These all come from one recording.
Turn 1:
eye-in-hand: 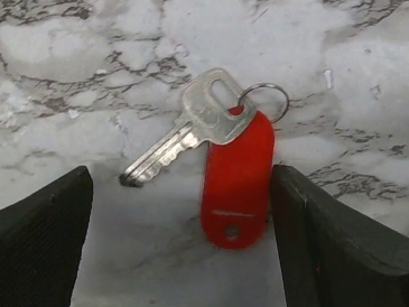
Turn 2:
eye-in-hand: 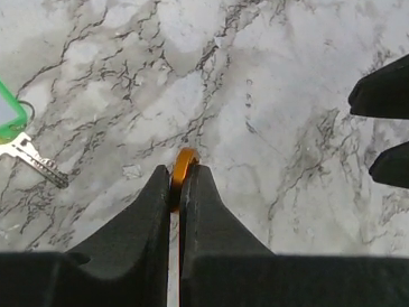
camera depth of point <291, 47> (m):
0.360
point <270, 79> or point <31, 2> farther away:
point <270, 79>
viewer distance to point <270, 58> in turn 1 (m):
0.151
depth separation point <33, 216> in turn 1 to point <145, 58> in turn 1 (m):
0.054
